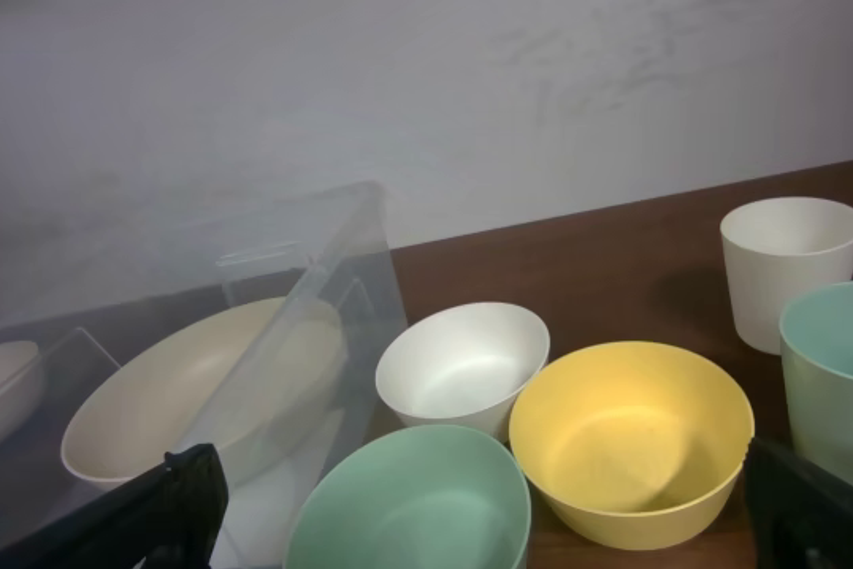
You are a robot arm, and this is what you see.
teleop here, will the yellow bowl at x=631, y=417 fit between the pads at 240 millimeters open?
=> yes
